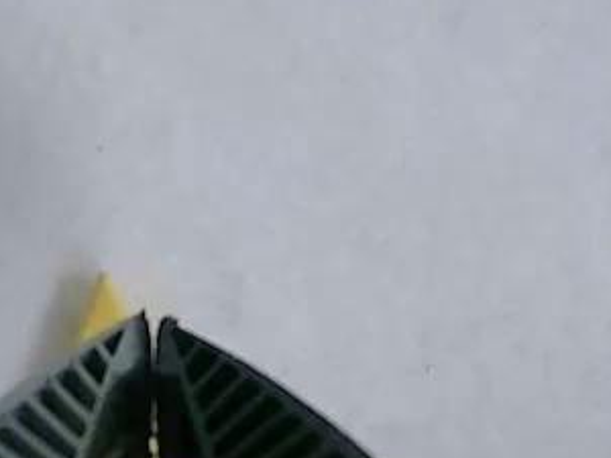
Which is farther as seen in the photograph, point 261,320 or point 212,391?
point 261,320

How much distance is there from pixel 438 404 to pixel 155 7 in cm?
8.6

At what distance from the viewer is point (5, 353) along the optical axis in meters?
0.15

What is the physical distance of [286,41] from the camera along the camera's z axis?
0.538 feet

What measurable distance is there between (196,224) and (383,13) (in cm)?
5.2

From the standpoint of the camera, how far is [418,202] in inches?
6.62

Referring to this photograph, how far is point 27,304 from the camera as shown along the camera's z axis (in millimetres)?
150

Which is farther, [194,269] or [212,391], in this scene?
[194,269]

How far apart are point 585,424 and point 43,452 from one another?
0.11 meters

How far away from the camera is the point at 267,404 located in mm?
107

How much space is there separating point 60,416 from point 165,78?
0.241 ft

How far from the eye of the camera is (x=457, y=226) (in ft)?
0.56

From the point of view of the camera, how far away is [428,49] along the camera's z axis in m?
0.17

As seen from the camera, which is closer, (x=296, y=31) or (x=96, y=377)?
(x=96, y=377)

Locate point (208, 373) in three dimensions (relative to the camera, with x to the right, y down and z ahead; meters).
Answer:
(-0.012, 0.017, 0.111)

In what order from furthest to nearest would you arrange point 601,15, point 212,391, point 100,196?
point 601,15
point 100,196
point 212,391

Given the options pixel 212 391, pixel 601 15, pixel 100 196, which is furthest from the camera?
pixel 601 15

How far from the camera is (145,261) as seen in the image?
0.508ft

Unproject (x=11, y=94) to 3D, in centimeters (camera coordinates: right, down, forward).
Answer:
(-5.0, -2.3, 15.1)

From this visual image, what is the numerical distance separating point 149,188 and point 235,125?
0.74 inches

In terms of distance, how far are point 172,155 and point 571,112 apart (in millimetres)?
75

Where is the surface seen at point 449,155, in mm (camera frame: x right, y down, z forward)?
(26, -13, 170)

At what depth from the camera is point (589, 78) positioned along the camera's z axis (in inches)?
7.03
